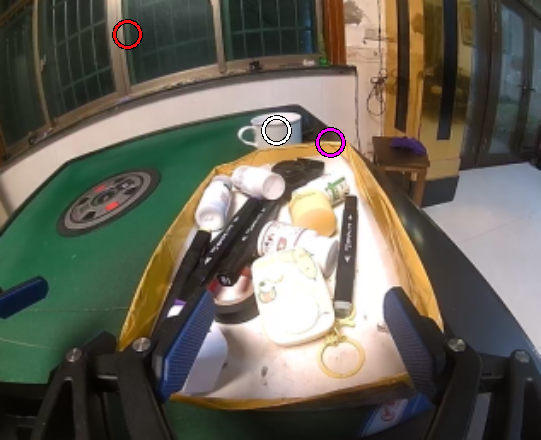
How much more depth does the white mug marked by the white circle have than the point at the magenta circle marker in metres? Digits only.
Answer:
0.075
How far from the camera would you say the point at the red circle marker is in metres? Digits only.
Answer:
1.104
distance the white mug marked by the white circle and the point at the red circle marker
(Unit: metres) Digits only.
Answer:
1.526
